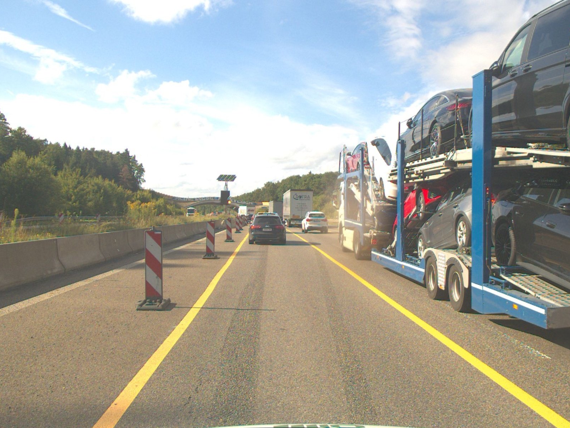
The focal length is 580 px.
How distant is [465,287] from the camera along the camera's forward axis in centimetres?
926

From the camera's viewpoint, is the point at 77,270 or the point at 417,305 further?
the point at 77,270

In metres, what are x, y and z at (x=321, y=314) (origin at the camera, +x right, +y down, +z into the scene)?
(0.56, 1.48, 8.93)

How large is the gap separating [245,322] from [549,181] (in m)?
4.51

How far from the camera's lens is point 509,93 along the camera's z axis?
7916 millimetres

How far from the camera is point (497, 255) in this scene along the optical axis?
781 centimetres

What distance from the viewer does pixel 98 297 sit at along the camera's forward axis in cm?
1037

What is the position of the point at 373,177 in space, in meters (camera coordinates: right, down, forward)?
(2.64, -1.03, 17.04)

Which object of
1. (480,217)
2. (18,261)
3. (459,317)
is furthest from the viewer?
(18,261)

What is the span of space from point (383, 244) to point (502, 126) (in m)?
10.5

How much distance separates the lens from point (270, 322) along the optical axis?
8260 millimetres

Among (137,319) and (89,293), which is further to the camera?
(89,293)

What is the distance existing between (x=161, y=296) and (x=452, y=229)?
5512mm

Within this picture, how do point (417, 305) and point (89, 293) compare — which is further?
point (89, 293)

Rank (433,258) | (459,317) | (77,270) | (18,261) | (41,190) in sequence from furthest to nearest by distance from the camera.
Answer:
(41,190) → (77,270) → (18,261) → (433,258) → (459,317)

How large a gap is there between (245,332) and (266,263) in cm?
1011

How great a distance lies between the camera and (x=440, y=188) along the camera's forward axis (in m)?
12.2

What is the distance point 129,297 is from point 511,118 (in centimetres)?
685

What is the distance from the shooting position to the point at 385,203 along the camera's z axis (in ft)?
55.0

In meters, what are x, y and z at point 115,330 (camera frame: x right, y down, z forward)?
(-2.17, 1.42, 7.39)

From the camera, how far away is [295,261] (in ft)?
60.5

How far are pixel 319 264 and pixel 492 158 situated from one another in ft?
32.5

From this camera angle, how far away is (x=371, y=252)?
18607mm
